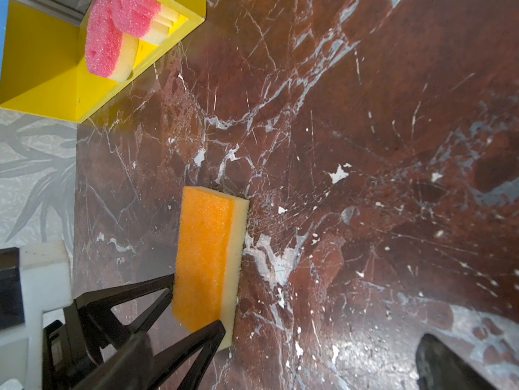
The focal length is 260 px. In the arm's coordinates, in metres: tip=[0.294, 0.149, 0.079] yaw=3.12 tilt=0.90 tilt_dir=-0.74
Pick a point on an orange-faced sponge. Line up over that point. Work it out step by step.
Orange-faced sponge: pixel (213, 212)
Spot straight below the gripper: (365, 298)
Error right in the picture ≈ -0.117 m
Error up in the picture ≈ 0.044 m
Picture right, in the arm's axes = (cos(yaw), sin(yaw)) = (cos(3.12), sin(3.12)) = (-1.000, 0.022)
Picture up, in the arm's axes = (-sin(yaw), cos(yaw)) = (-0.022, -1.000)
Move = error right × picture right + error up × picture up = -0.117 × (-1.000, 0.022) + 0.044 × (-0.022, -1.000) = (0.116, -0.047) m
New position = tip + move = (0.294, 0.149) + (0.116, -0.047) = (0.410, 0.102) m
Length of the move = √(0.116² + (-0.047)²) = 0.125 m
Already lined up (within 0.02 m)? 0.125 ≥ 0.02, so no
